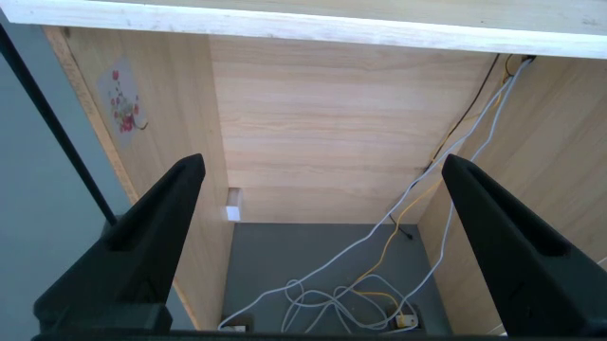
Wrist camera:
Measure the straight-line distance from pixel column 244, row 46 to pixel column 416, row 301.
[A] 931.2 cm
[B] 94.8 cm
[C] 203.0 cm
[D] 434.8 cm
B
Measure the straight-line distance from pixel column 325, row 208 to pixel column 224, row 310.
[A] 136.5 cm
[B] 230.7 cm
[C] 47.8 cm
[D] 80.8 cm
C
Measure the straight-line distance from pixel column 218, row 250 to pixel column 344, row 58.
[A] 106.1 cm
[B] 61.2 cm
B
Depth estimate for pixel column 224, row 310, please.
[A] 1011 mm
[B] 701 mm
A
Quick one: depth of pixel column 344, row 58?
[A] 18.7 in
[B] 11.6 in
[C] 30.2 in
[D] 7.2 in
C
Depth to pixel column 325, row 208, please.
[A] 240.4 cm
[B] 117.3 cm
B
